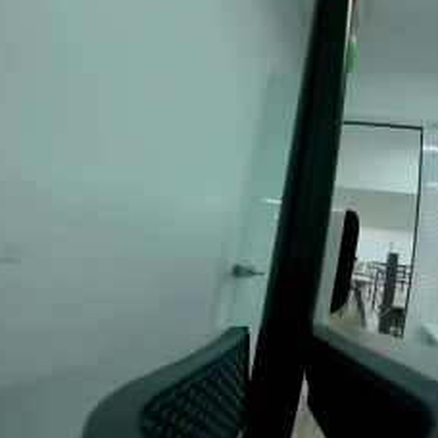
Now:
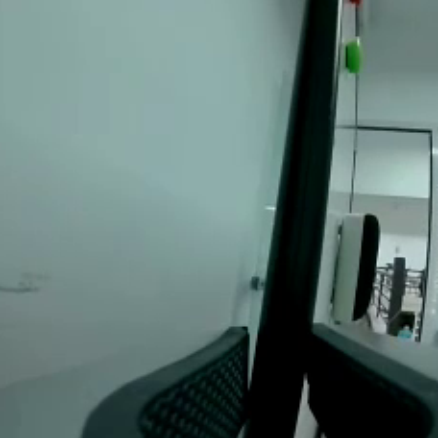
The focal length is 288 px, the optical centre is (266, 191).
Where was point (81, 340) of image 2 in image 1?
[56, 310]
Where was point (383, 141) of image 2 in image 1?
[371, 136]
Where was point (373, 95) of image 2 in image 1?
[363, 90]
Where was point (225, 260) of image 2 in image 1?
[207, 248]
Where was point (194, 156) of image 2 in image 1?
[172, 148]
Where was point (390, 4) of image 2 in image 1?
[386, 0]
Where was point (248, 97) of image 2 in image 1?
[232, 92]
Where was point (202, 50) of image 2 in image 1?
[182, 49]
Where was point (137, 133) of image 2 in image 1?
[112, 127]
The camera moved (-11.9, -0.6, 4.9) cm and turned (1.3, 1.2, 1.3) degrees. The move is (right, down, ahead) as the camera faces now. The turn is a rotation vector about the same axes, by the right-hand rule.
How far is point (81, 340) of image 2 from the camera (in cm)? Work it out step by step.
Match in image 1: (56, 310)
Lens distortion: too large to triangulate
Estimated depth ≈ 51.5 cm
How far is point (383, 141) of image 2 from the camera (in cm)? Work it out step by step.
Match in image 1: (371, 136)
Lens distortion: too large to triangulate
Estimated depth ≈ 221.5 cm
